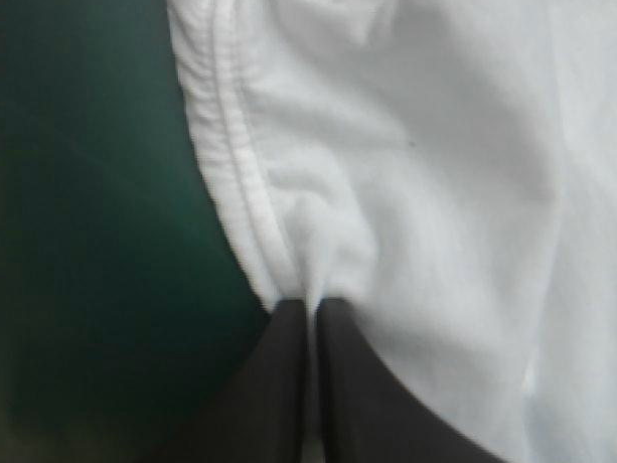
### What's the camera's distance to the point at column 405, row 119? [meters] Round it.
0.13

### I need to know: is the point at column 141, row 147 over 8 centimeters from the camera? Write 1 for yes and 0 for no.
1

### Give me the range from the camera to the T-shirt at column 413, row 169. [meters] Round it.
0.13

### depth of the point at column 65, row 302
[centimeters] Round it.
12

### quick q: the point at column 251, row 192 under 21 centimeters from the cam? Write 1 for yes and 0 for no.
1

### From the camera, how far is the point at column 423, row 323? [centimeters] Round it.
12

